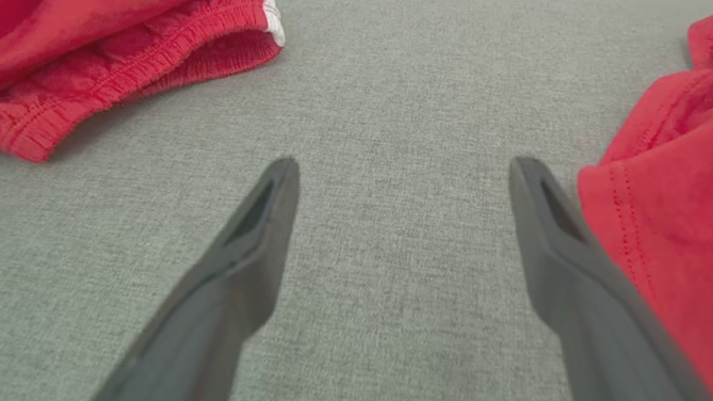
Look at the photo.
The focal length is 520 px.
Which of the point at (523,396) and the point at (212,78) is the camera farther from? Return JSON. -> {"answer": "point at (212,78)"}
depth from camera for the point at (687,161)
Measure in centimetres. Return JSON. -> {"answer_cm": 17.8}
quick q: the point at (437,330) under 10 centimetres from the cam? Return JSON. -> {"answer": false}
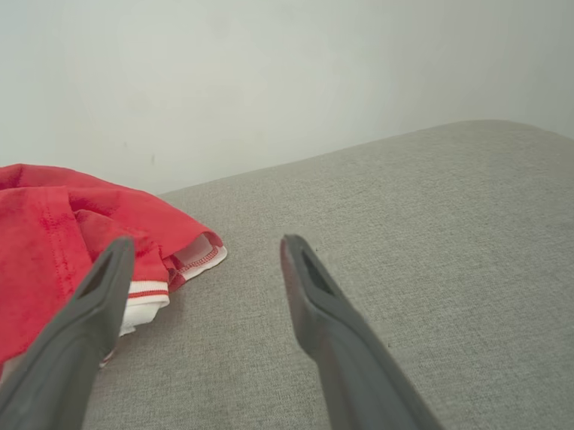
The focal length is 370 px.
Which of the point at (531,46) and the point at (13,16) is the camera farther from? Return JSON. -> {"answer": "point at (531,46)"}
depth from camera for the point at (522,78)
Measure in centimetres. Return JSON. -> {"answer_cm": 61.9}
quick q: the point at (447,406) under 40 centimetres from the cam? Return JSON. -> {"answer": true}
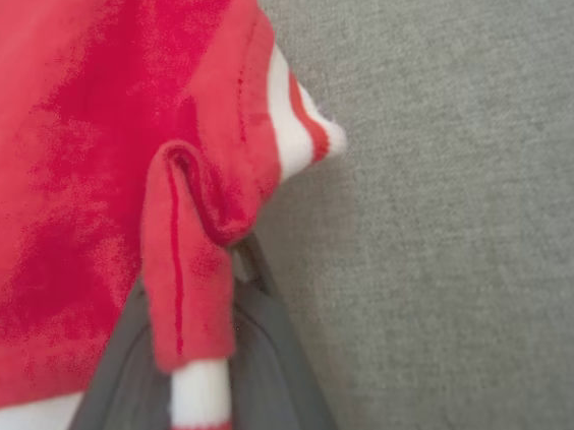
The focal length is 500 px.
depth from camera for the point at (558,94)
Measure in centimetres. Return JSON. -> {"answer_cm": 12.7}
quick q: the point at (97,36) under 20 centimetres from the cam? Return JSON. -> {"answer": true}
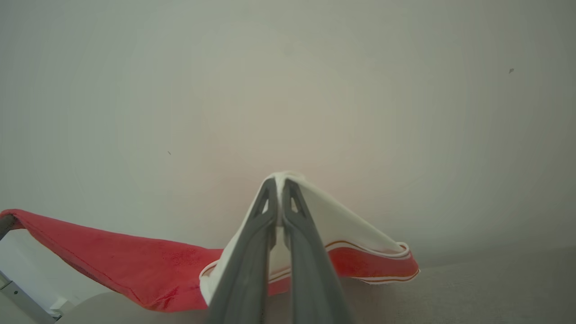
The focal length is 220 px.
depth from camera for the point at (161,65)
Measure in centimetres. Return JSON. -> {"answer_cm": 38.9}
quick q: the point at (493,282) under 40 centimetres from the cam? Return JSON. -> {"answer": true}
